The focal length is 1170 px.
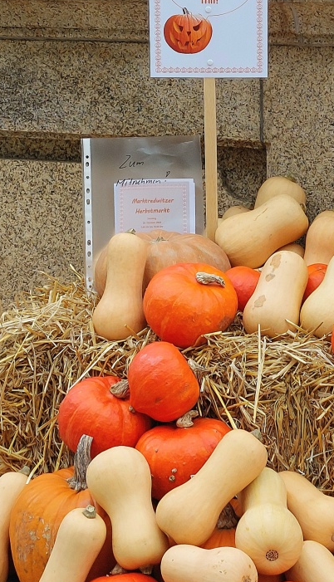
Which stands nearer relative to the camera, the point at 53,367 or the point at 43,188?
the point at 53,367

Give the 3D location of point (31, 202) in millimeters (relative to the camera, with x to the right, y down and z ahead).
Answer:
(-452, -293, 3907)

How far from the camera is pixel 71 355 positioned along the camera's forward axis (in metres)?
3.12

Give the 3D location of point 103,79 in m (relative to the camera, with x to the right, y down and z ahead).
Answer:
(-0.20, -0.67, 3.70)

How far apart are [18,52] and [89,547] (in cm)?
178

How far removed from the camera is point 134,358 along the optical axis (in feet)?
9.52

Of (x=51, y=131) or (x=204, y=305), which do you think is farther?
(x=51, y=131)

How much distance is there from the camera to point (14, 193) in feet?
12.9

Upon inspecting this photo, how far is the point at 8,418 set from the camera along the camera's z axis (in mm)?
3211

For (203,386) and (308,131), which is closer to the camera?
(203,386)

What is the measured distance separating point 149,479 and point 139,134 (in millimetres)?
1348

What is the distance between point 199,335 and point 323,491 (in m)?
0.49

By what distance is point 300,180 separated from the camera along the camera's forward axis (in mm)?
3551

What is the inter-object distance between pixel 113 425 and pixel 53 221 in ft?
3.88

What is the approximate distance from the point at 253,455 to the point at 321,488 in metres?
0.33

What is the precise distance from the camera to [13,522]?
2888 mm

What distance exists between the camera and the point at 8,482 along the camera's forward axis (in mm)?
3012

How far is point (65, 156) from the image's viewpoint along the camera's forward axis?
12.9 ft

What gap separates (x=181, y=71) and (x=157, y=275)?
588 millimetres

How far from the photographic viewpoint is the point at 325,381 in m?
2.85

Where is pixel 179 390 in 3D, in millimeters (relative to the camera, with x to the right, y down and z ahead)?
(31, 237, 2811)
